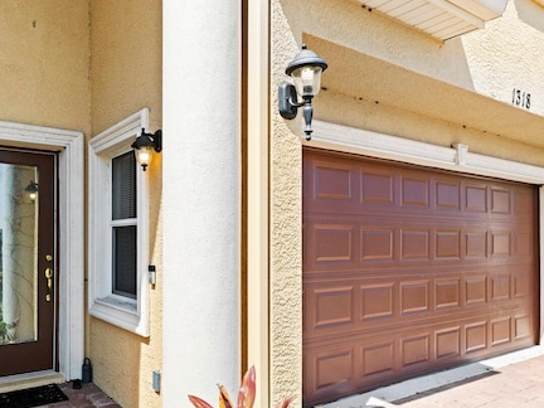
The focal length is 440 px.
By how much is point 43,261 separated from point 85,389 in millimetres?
1602

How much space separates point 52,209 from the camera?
5135 mm

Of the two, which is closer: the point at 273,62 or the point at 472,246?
the point at 273,62

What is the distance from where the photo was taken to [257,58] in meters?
3.21

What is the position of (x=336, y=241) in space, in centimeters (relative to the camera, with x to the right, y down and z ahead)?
(70, 41, 482)

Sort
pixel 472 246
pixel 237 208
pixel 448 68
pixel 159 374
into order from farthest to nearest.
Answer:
pixel 472 246, pixel 448 68, pixel 159 374, pixel 237 208

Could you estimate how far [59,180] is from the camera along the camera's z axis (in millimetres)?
5143

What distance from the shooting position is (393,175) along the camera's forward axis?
5.47 metres

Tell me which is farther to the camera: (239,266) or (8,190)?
(8,190)

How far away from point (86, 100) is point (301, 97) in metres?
3.14

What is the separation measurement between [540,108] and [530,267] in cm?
305

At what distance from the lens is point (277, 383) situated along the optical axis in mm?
3201

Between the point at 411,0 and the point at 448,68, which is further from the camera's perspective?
the point at 448,68

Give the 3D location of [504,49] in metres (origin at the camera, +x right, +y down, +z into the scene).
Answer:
(2.65, -1.76, 5.34)

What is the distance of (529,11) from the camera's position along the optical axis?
5767mm

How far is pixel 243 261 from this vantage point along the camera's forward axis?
3.20 meters

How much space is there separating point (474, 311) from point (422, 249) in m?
1.51

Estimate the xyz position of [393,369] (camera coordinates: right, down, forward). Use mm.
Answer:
(1467, 2017, 5314)

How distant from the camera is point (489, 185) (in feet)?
22.4

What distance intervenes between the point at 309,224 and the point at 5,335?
3.74 meters

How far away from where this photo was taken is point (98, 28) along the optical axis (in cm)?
508

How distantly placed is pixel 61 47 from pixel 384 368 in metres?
5.41

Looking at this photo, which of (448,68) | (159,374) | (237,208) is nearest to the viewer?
(237,208)
